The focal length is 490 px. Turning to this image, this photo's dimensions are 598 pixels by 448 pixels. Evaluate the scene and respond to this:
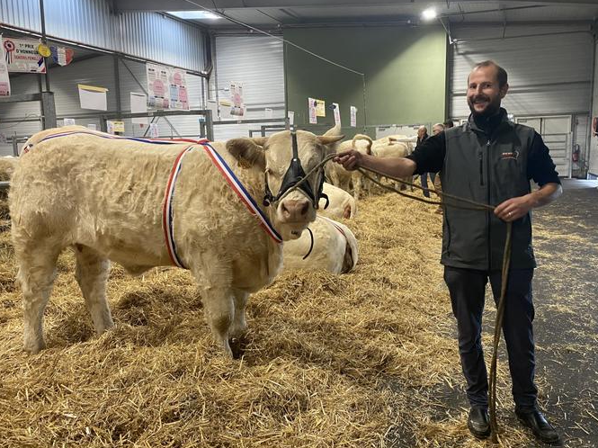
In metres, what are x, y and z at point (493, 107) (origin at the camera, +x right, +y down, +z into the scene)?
(0.93, -0.56, 2.33)

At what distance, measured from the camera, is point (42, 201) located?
2.97 m

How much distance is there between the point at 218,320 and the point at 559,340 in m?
2.49

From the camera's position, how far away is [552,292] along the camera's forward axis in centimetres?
465

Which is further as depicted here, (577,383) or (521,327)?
(577,383)

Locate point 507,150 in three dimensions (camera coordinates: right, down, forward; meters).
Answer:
(0.99, -0.35, 2.31)

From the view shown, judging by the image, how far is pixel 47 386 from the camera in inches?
100

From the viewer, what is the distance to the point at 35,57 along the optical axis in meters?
6.59

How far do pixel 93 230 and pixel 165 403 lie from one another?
1186 millimetres

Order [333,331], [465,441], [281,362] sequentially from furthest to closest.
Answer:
[333,331] > [281,362] > [465,441]

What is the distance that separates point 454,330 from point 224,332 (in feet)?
6.03

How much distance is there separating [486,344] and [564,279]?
7.03 feet

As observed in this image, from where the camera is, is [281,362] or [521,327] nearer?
[521,327]

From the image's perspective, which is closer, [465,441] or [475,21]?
[465,441]

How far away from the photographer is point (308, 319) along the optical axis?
374cm

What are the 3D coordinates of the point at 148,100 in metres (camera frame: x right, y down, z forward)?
(-2.26, -1.86, 7.39)

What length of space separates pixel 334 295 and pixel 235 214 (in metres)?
1.83

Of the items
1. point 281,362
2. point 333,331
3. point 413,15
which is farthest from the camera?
point 413,15

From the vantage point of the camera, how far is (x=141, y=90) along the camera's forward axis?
16233 mm

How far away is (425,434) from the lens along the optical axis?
2.43 metres

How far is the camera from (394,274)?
5.10 meters

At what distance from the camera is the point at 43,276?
10.3ft

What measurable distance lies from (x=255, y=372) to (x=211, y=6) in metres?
12.8
